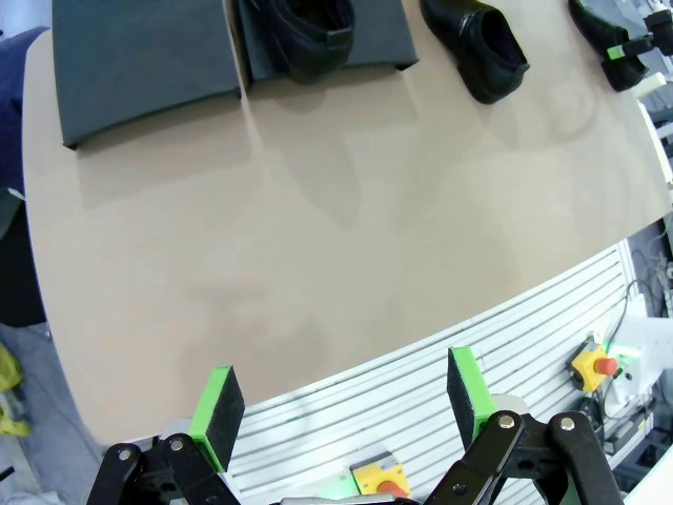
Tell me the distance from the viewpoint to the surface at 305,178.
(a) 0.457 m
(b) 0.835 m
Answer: a
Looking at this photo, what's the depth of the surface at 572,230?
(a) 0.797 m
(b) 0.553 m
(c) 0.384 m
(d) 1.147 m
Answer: b
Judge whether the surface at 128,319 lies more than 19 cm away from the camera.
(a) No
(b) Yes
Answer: b
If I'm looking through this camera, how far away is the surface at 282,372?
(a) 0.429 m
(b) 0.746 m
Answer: a
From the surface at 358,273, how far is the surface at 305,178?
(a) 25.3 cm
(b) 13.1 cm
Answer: b
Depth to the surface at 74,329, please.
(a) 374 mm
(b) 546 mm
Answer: a
